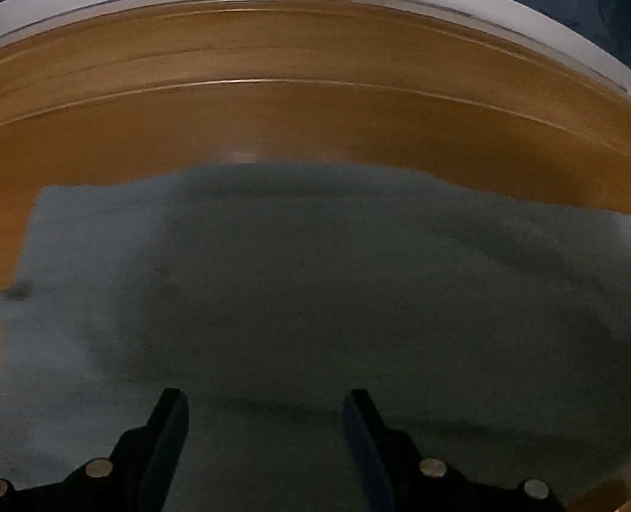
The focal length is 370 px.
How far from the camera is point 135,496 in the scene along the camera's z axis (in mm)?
62

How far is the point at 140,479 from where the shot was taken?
6.8 centimetres

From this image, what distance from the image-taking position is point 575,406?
0.176 meters

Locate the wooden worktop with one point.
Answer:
(215, 127)

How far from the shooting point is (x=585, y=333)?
0.205 metres
